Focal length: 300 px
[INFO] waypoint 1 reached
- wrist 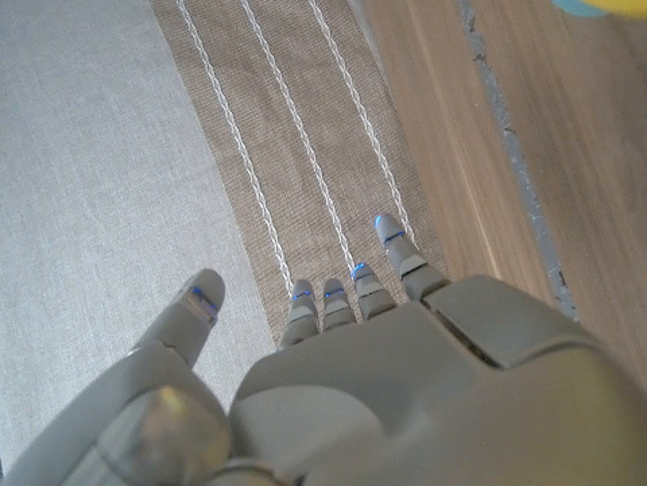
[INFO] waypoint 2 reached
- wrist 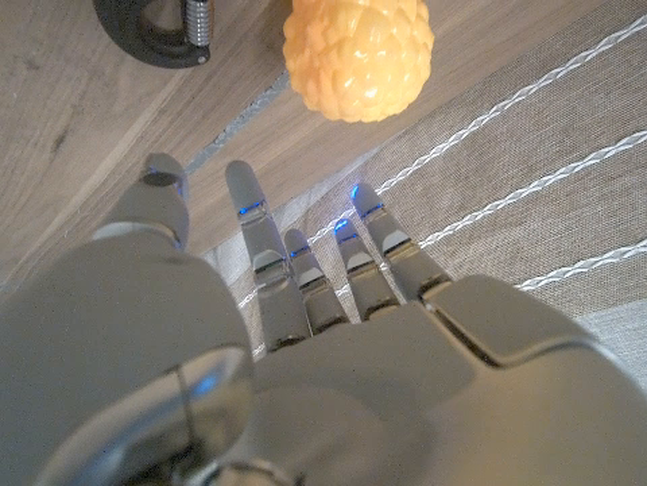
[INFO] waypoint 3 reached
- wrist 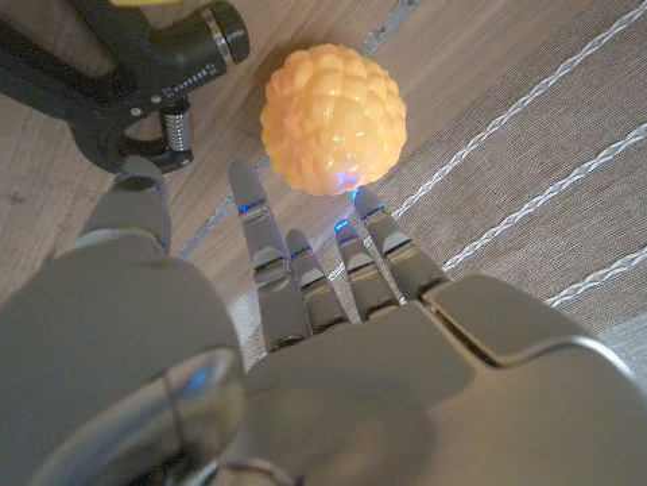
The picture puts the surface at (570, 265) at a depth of 36cm.
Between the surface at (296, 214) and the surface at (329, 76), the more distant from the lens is the surface at (296, 214).
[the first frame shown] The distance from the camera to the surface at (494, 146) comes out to 26cm.
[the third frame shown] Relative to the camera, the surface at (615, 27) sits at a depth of 33cm.
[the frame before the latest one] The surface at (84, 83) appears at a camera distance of 20cm.
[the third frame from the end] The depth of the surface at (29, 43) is 61cm.
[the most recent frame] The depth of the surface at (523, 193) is 38cm.
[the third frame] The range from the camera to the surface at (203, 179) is 24cm.
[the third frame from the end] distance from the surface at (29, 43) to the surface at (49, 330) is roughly 51cm
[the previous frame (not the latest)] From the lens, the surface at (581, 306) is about 36cm away.
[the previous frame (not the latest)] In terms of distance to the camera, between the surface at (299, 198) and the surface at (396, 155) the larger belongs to the surface at (299, 198).
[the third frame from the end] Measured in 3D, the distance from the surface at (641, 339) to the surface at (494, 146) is 16cm.
